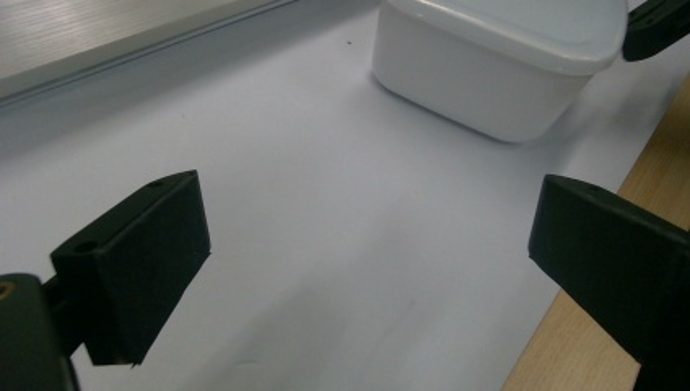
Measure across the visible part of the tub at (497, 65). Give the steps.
Real size ≈ 11.7 cm
Edges: (373, 71), (598, 71)
Apparent size = 598 − 373 = 225 px
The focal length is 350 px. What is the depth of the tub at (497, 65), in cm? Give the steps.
Depth = focal length × real size ÷ apparent size = 350 × 11.7 ÷ 225 = 18.2 cm
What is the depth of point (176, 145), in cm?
18.2
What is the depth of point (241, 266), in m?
0.149
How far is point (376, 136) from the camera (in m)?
0.204
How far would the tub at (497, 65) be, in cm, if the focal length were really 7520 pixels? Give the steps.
Depth = focal length × real size ÷ apparent size = 7520 × 11.7 ÷ 225 = 391.0 cm
